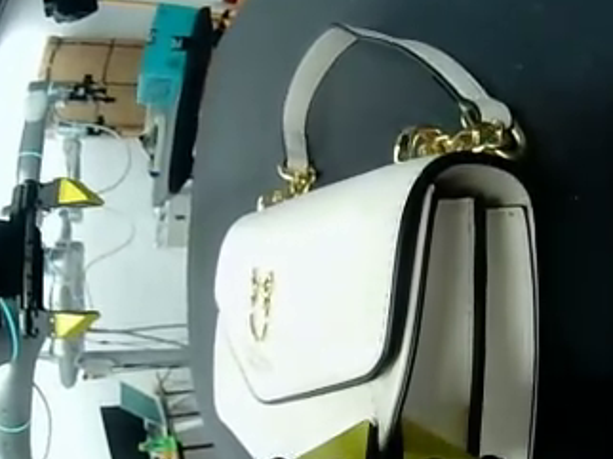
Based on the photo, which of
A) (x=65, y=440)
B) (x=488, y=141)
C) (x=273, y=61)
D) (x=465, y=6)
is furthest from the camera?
(x=65, y=440)

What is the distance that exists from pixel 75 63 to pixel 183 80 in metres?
2.204

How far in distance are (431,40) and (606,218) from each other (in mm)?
117

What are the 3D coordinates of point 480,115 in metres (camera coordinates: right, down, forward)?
(0.057, -0.040, 0.123)

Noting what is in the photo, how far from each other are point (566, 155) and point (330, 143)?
16.0 centimetres

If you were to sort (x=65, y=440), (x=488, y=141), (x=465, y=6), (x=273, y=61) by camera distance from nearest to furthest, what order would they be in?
(x=488, y=141), (x=465, y=6), (x=273, y=61), (x=65, y=440)

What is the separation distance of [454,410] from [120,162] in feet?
10.037

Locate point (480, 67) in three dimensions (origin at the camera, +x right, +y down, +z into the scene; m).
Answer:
(0.065, -0.065, 0.138)

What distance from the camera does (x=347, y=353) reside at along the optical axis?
109 millimetres

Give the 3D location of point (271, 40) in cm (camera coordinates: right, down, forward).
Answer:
(-4.4, -20.0, 39.6)

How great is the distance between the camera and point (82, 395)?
2702mm

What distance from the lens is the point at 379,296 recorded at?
99 millimetres

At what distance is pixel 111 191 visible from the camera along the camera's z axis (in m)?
2.714

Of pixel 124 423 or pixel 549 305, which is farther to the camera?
pixel 124 423

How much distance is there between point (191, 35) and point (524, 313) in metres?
1.496

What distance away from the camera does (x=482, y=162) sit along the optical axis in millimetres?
99

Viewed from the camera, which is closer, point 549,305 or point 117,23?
point 549,305

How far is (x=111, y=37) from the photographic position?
282.4 centimetres

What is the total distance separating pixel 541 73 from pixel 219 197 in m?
0.454

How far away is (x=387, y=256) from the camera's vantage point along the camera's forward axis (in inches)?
3.90

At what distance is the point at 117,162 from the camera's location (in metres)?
2.729

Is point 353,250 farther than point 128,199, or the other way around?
point 128,199

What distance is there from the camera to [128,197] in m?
2.775
